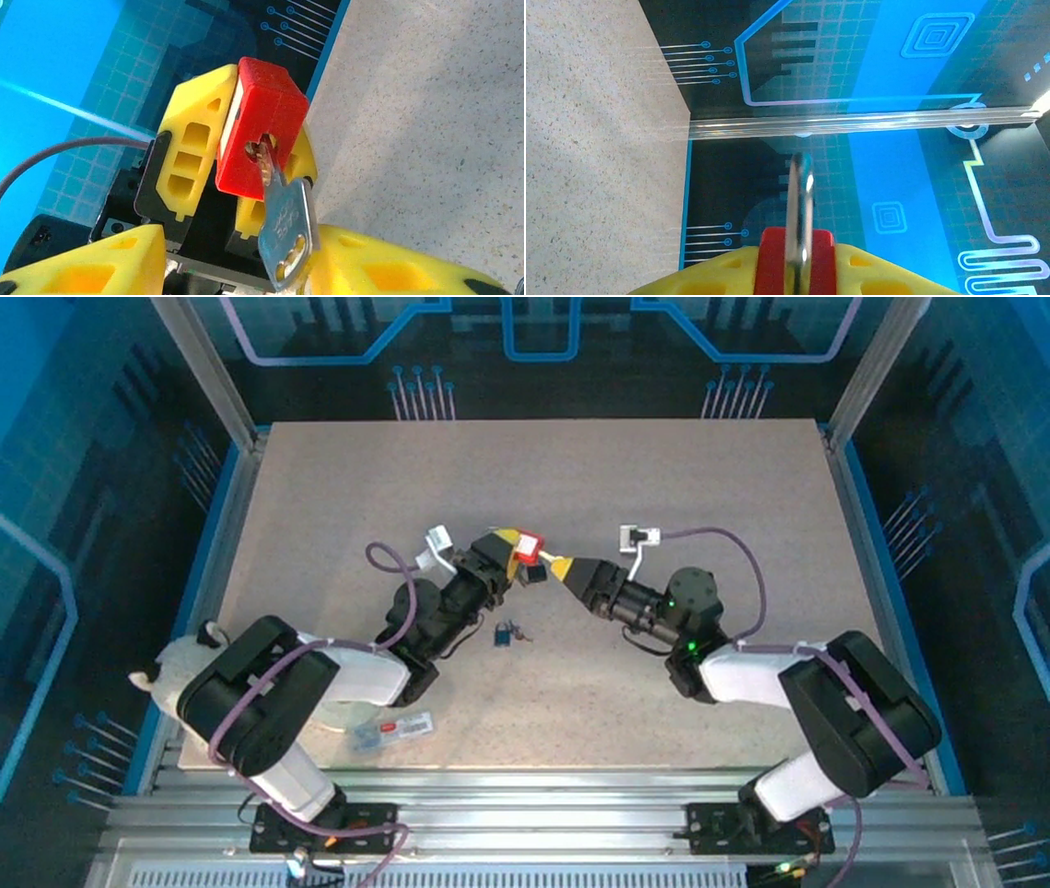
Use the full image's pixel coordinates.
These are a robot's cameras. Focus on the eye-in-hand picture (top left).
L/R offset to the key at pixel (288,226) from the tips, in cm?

1.1cm right

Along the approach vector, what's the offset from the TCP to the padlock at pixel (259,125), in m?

0.032m

